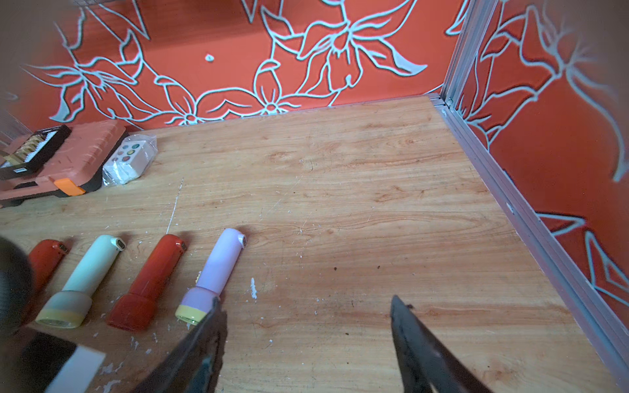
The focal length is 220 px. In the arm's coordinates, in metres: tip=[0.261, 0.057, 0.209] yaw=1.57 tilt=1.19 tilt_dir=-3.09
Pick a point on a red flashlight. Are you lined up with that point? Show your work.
Red flashlight: pixel (132, 314)
Going straight down, the gripper lands at: (331, 366)
Error right in the picture ≈ -0.242 m
Error up in the picture ≈ 0.047 m
Picture right, in the arm's axes = (cos(yaw), sin(yaw)) = (cos(1.57), sin(1.57)) = (0.001, 1.000)
Picture up, in the arm's axes = (-sin(yaw), cos(yaw)) = (-1.000, 0.001)
Move = error right × picture right + error up × picture up = -0.242 × (0.001, 1.000) + 0.047 × (-1.000, 0.001) = (-0.047, -0.242) m
New position = tip + move = (0.261, 0.057) + (-0.047, -0.242) = (0.214, -0.185) m
Distance to move = √((-0.047)² + (-0.242)²) = 0.247 m
Lined up (within 0.02 m)? 0.247 ≥ 0.02, so no
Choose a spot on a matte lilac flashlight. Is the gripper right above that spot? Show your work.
Matte lilac flashlight: pixel (195, 306)
Going straight down, the gripper lands at: (331, 366)
Error right in the picture ≈ -0.155 m
Error up in the picture ≈ 0.051 m
Picture right, in the arm's axes = (cos(yaw), sin(yaw)) = (cos(1.57), sin(1.57)) = (0.001, 1.000)
Picture up, in the arm's axes = (-sin(yaw), cos(yaw)) = (-1.000, 0.001)
Move = error right × picture right + error up × picture up = -0.155 × (0.001, 1.000) + 0.051 × (-1.000, 0.001) = (-0.051, -0.155) m
New position = tip + move = (0.261, 0.057) + (-0.051, -0.155) = (0.210, -0.098) m
Distance to move = √((-0.051)² + (-0.155)²) = 0.163 m
Lined up (within 0.02 m)? 0.163 ≥ 0.02, so no
